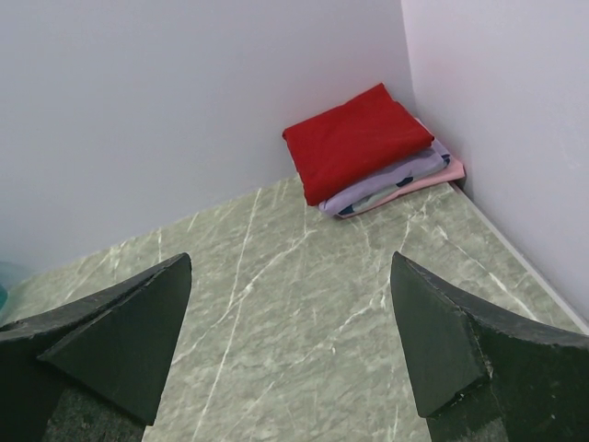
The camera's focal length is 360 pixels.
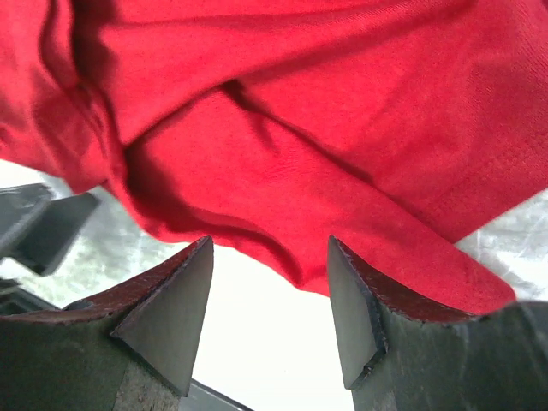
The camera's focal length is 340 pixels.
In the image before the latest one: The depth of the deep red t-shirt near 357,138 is 61.0 cm.
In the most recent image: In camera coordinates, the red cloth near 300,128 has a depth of 18.6 cm.
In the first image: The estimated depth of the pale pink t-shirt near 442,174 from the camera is 60.5 cm.
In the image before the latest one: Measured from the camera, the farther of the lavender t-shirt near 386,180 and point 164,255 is point 164,255.
